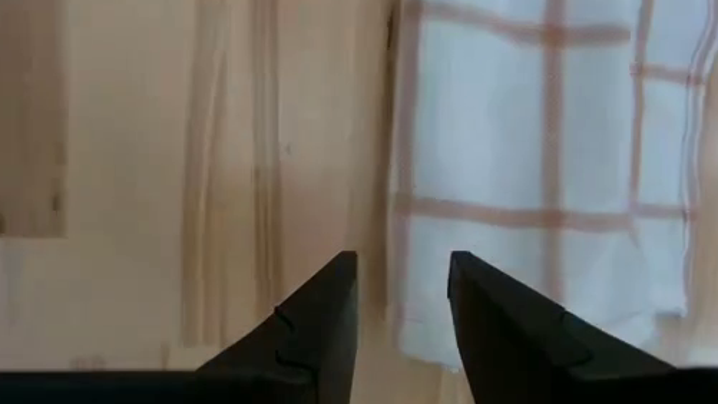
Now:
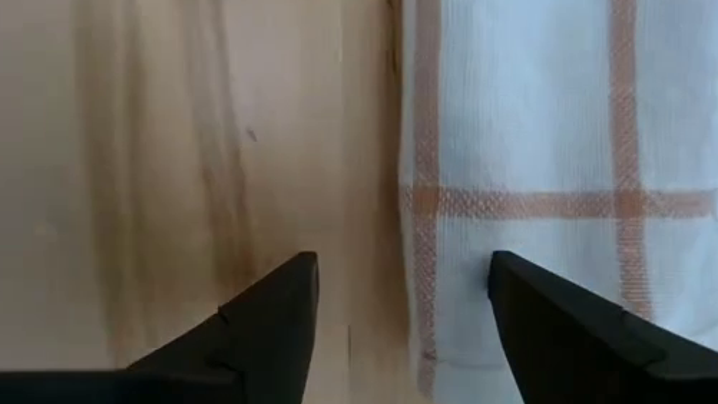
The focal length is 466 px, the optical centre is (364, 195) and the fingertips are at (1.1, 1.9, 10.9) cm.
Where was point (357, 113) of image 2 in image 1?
[361, 140]
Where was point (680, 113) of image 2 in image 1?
[594, 157]
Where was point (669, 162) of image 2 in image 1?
[584, 191]
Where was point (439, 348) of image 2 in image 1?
[410, 312]
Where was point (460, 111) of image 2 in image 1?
[429, 144]
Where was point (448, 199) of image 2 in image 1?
[420, 204]
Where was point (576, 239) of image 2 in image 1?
[513, 242]
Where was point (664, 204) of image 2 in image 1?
[578, 221]
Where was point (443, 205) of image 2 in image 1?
[416, 208]
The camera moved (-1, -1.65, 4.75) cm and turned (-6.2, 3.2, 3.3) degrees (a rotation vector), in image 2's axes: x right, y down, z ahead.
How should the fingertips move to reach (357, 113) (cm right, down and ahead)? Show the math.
Same point in image 1: (361, 140)
Lens distortion: small
Corrected for the turn = (361, 140) rotated by (6.2, -3.2, -3.3) degrees = (330, 89)
Shift in x = 330 - 357 = -27 px
Pixels from centre = 330 - 364 = -34 px
Depth = (focal length × move right - pixels from centre × move ahead) / shift = (466 × (-1) - (-34) × 4.75) / (-27) = (-466 - (-161.5)) / (-27) = -304.5 / (-27) = 11.3 cm
Right of the camera = (x - centre x) × depth / focal length = (357 - 364) × 11.3 / 466 = -0.2 cm
Down from the camera = (y - centre y) × depth / focal length = (113 - 195) × 11.3 / 466 = -2.0 cm
Offset = (right, down, depth) - fingertips = (-0.2, -2.0, 11.3) - (1.1, 1.9, 10.9) = (-1.3, -3.9, 0.4) cm
Between the fingers? no
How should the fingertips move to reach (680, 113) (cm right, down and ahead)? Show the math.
Same point in image 1: (594, 157)
Lens distortion: small
Corrected for the turn = (594, 157) rotated by (6.2, -3.2, -3.3) degrees = (562, 95)
Shift in x = 562 - 680 = -118 px
Pixels from centre = 562 - 364 = 198 px
Depth = (focal length × move right - pixels from centre × move ahead) / shift = (466 × (-1) - 198 × 4.75) / (-118) = (-466 - 940.5) / (-118) = -1406.5 / (-118) = 11.9 cm
Right of the camera = (x - centre x) × depth / focal length = (680 - 364) × 11.9 / 466 = 8.1 cm
Down from the camera = (y - centre y) × depth / focal length = (113 - 195) × 11.9 / 466 = -2.1 cm
Offset = (right, down, depth) - fingertips = (8.1, -2.1, 11.9) - (1.1, 1.9, 10.9) = (7.0, -4.0, 1.0) cm
Between the fingers? no
